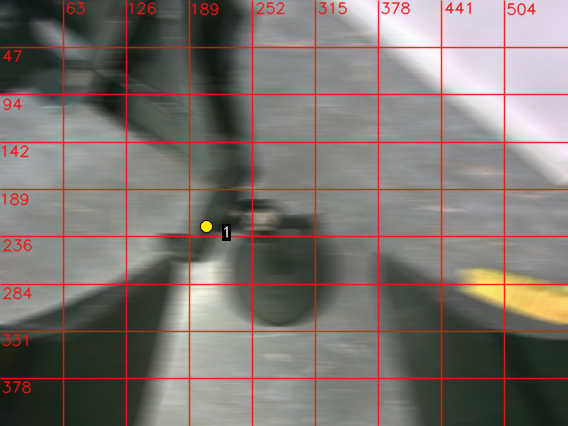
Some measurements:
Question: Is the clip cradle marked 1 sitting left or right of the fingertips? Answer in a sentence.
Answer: The answer is left.

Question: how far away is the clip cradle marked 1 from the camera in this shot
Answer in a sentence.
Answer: I'd estimate 0.190 meters.

